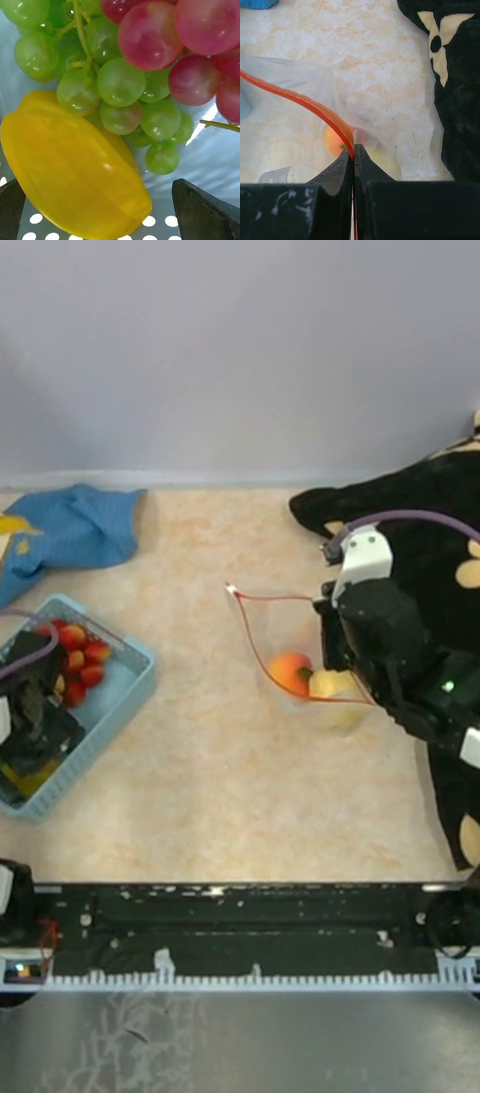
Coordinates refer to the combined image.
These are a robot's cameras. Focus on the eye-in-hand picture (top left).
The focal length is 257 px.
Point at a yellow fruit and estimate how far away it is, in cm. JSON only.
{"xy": [75, 171], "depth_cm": 12.3}
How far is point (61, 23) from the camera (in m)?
0.118
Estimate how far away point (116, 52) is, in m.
0.110
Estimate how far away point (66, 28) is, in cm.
11.8
